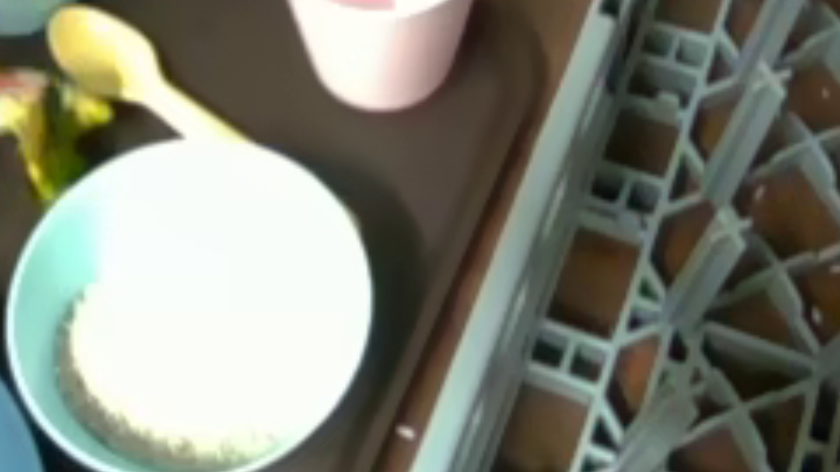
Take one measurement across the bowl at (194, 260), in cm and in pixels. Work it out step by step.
Physical size ≈ 12.0 cm
Edges: (8, 314), (369, 314)
Size in the image = 369 - 8 = 361 px
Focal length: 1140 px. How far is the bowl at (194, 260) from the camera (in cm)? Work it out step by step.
Depth = focal length · physical size / size in the image = 1140 · 12.0 / 361 = 37.9 cm
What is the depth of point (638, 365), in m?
0.391
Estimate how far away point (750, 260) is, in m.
0.400
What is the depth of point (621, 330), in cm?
39.2
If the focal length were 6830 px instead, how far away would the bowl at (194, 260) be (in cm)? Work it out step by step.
Depth = focal length · physical size / size in the image = 6830 · 12.0 / 361 = 227.0 cm
